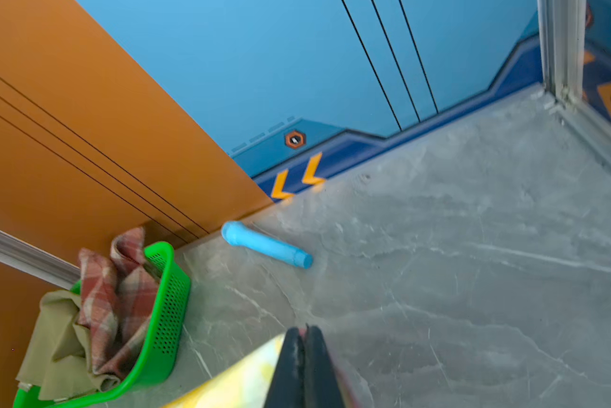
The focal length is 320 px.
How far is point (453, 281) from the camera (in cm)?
43.4
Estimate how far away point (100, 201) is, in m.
0.717
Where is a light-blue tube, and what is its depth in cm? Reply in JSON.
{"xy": [237, 234], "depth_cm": 66.0}
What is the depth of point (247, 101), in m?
0.568
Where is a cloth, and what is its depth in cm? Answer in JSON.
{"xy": [120, 287], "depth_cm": 65.6}
